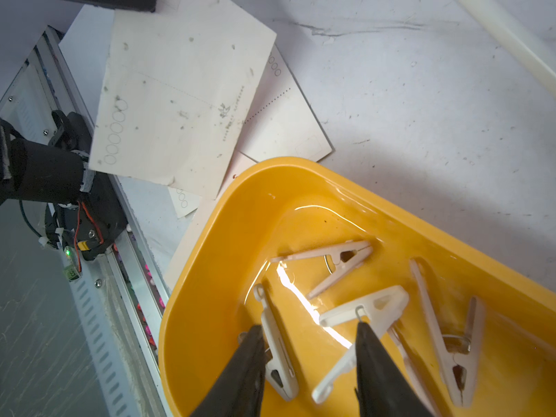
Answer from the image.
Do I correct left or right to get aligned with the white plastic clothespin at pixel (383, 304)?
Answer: right
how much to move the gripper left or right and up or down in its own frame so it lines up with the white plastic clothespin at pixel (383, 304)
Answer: right 4.9 centimetres / down 3.5 centimetres
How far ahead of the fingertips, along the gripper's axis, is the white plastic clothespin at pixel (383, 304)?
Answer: 4.6 centimetres
